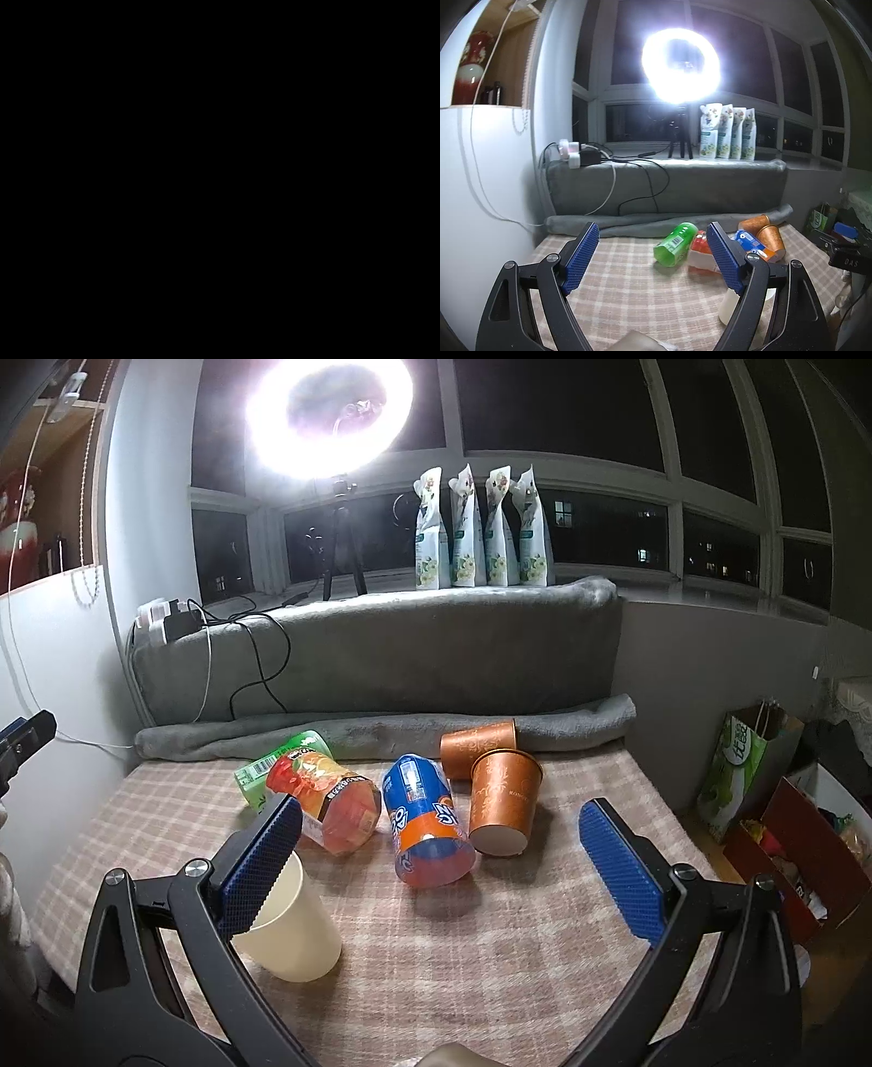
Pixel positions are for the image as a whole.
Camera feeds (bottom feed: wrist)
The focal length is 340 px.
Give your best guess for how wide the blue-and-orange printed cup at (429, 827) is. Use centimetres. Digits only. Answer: 5.5
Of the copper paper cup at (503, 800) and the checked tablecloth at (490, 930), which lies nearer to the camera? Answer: checked tablecloth
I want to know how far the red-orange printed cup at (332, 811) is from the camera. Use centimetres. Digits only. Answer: 26.0
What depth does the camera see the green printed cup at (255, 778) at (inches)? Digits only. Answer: 12.7
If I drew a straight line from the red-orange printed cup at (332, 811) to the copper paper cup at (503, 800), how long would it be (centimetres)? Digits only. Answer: 14.3
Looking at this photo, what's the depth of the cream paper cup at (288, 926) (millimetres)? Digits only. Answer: 148
